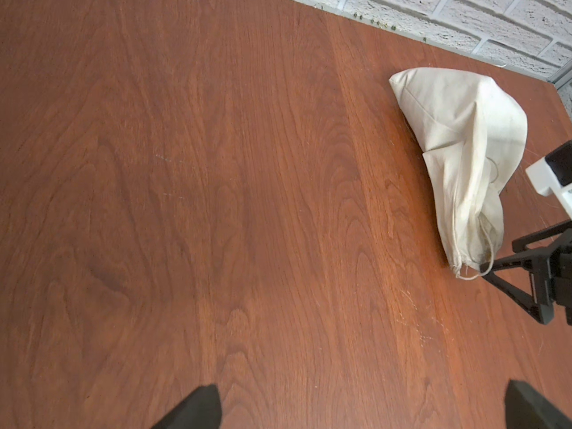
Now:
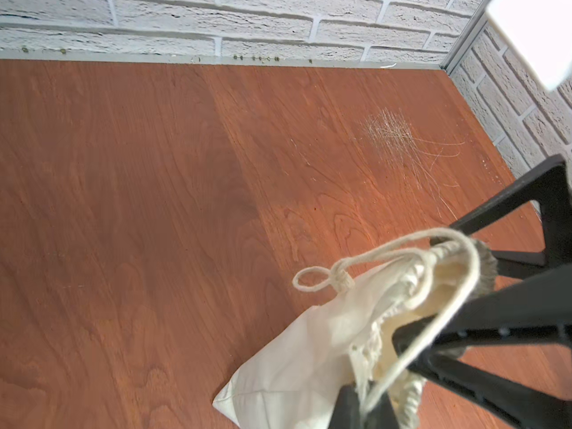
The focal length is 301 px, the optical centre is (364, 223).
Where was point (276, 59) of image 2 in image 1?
[392, 28]
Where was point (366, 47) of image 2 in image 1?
[483, 38]
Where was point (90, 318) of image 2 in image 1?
[184, 234]
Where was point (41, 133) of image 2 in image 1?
[170, 34]
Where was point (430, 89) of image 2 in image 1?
[538, 99]
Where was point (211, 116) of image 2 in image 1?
[328, 64]
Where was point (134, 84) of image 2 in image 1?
[262, 12]
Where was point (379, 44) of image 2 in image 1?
[497, 39]
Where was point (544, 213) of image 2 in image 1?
moved
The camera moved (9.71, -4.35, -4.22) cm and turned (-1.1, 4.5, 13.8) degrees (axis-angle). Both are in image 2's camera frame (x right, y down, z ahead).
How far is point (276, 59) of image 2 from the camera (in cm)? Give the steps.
Same point in image 1: (392, 28)
Lens distortion: small, but non-square pixels can throw off triangulation
Depth ≈ 58.0 cm
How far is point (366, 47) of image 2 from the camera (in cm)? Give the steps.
Same point in image 1: (483, 38)
Lens distortion: small, but non-square pixels can throw off triangulation
Depth ≈ 65.7 cm
